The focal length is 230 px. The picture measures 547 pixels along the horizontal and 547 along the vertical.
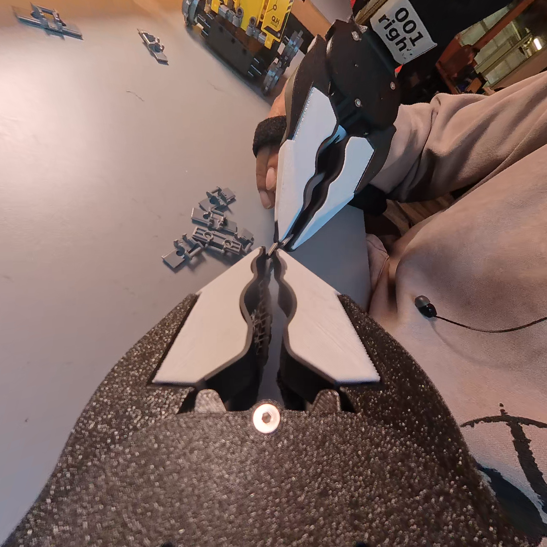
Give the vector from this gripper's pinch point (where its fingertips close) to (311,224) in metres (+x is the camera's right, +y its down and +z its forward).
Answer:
(0.025, -0.018, 0.000)

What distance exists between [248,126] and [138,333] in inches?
10.10

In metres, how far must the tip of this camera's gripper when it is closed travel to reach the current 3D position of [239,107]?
0.23

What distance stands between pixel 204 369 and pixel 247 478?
30 mm

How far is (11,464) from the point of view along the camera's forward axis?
0.306 ft

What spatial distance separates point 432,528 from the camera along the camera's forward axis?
0.04 meters

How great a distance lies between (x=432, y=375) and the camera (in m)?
0.19

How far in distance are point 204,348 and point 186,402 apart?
16 mm

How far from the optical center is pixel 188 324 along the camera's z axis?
81 mm

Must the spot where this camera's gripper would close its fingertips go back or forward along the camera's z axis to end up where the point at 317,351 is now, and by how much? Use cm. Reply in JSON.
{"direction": "back", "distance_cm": 8.0}

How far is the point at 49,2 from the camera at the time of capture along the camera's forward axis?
0.19 meters

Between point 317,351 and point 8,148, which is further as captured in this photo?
point 8,148

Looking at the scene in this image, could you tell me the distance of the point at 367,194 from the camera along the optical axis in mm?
339

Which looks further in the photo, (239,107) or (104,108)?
(239,107)

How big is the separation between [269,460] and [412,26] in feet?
0.76

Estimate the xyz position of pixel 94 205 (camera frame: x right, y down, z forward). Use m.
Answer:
(-0.116, -0.044, 0.148)

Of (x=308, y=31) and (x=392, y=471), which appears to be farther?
(x=308, y=31)

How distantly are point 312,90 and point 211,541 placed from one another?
7.79 inches

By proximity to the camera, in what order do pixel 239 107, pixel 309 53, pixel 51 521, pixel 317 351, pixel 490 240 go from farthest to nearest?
pixel 239 107
pixel 490 240
pixel 309 53
pixel 317 351
pixel 51 521

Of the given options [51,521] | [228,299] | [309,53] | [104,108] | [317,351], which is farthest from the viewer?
[104,108]

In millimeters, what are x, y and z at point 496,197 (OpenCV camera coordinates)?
(219, -75, 226)

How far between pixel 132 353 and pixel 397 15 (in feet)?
0.76

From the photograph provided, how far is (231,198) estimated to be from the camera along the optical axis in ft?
0.69

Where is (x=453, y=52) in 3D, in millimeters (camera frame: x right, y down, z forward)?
(2245, -2761, 2864)

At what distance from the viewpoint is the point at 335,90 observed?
155 millimetres

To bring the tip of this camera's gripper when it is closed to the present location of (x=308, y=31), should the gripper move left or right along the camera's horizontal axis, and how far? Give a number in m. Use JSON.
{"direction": "right", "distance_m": 0.070}

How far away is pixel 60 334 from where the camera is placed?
0.12 metres
